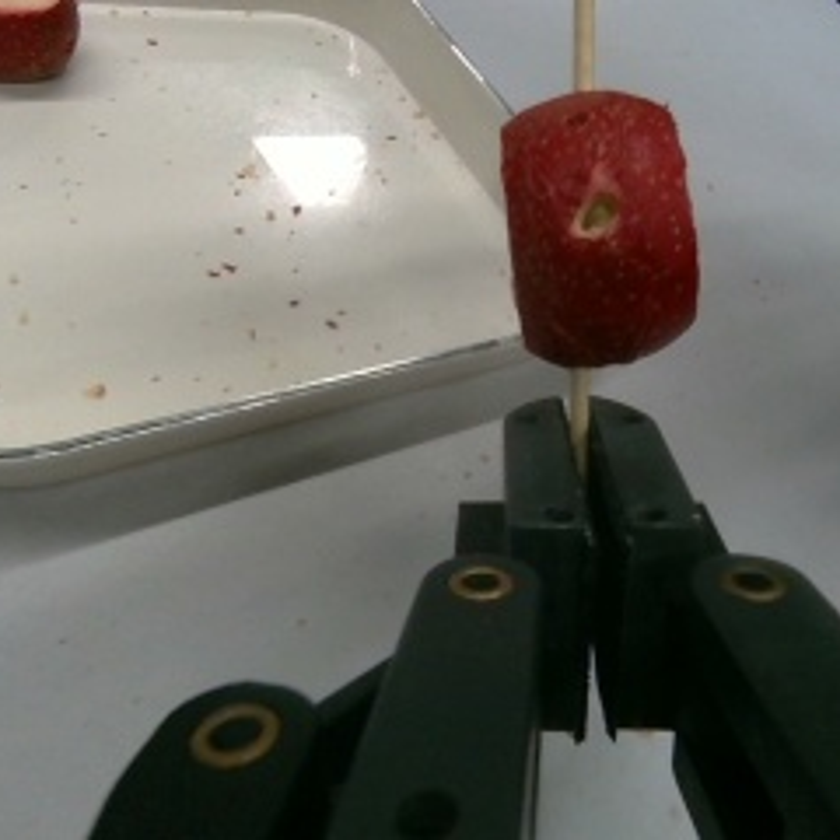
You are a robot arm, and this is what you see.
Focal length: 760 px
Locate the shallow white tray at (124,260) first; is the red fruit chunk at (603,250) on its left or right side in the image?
right

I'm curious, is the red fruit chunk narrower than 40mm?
yes

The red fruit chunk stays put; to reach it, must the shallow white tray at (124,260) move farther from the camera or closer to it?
closer

